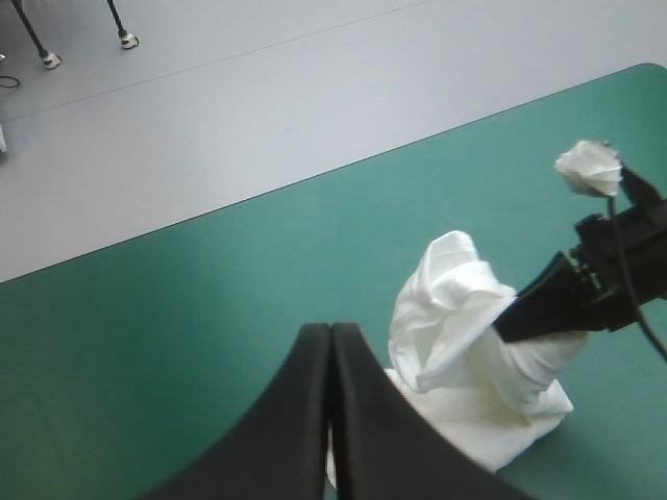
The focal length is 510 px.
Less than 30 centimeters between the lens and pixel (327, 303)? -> No.
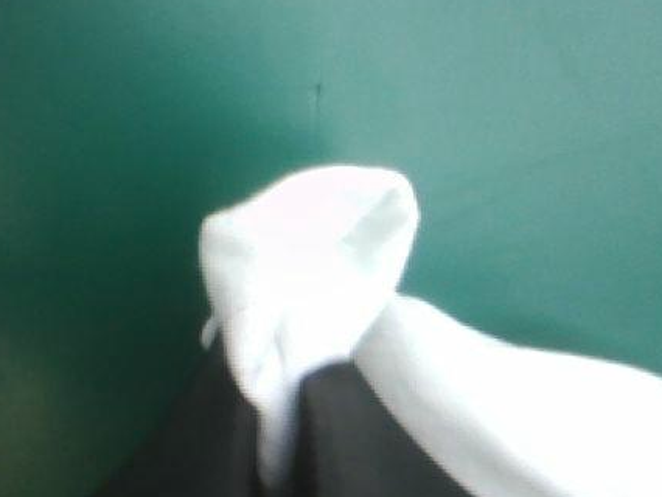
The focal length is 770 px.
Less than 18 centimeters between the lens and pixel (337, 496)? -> Yes.
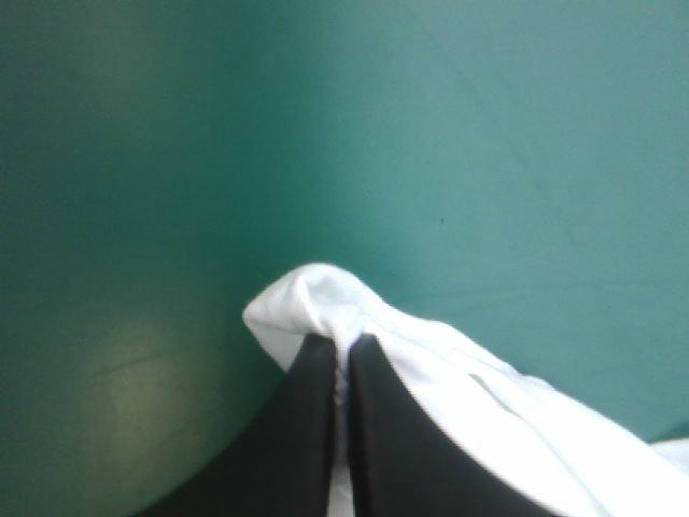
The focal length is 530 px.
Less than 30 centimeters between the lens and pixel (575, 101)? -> Yes.
